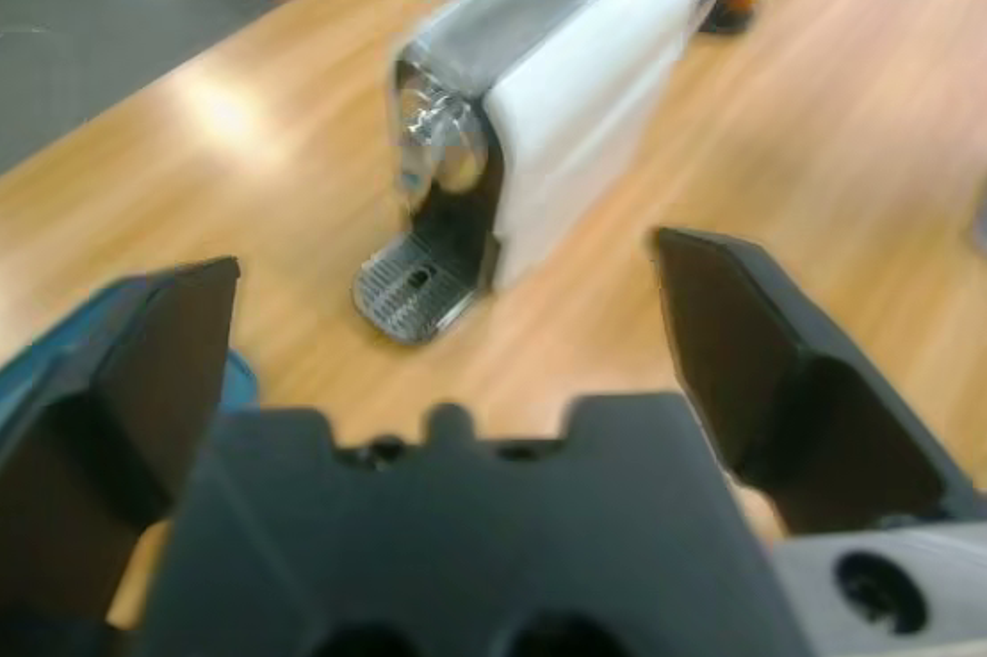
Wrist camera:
To fit around the drip tray, the fingers should spread 8.4 cm.
Looking through the camera, the drip tray is about 42.1 cm away.
